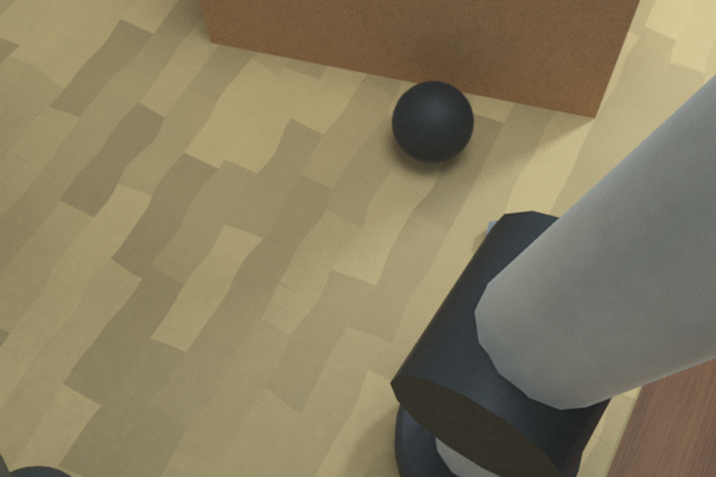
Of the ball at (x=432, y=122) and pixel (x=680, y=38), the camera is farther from pixel (x=680, y=38).
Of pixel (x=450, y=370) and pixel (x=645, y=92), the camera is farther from pixel (x=645, y=92).
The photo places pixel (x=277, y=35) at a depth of sixty-seven centimetres.
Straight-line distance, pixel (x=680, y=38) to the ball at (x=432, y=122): twenty-three centimetres.
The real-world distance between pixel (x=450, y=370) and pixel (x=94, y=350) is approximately thirty-one centimetres.
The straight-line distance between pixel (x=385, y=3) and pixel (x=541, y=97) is fourteen centimetres.
